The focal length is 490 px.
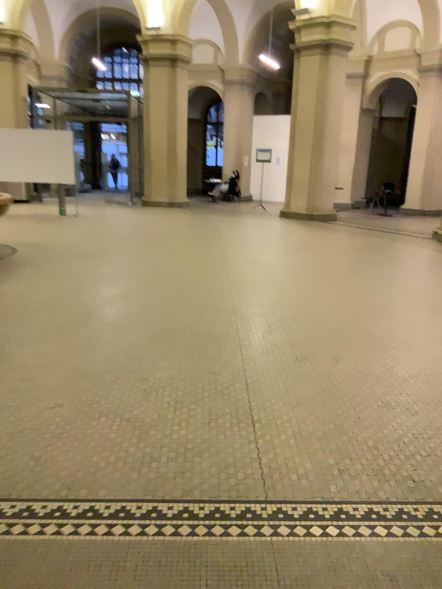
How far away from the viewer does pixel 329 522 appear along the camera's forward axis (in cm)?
189

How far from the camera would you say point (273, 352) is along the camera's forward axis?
361 centimetres

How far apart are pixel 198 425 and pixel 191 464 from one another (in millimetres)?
350

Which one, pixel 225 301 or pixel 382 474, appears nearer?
pixel 382 474

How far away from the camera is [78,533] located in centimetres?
181

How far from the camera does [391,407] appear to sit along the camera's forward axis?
2.83 m

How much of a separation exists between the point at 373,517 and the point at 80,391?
1761 mm

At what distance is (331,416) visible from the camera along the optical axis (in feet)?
8.88

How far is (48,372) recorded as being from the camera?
3.14 m

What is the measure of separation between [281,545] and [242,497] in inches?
11.1

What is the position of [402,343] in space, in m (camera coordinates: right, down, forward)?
(1.45, 0.44, 3.89)

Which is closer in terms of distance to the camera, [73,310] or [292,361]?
[292,361]

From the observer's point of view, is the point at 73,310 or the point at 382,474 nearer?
the point at 382,474

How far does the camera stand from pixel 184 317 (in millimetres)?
4285

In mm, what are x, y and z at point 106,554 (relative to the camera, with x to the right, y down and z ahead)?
(-401, 935, 1719)

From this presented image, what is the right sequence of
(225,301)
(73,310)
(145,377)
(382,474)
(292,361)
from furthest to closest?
(225,301) > (73,310) > (292,361) > (145,377) > (382,474)

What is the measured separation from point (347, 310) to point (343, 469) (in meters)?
2.55

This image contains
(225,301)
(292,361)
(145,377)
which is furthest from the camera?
(225,301)

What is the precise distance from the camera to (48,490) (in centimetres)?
203

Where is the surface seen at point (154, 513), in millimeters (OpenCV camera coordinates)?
(-257, 879, 1913)

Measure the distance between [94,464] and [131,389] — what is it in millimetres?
781

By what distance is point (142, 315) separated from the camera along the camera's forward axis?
14.1 ft

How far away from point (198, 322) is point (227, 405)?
1.45 meters
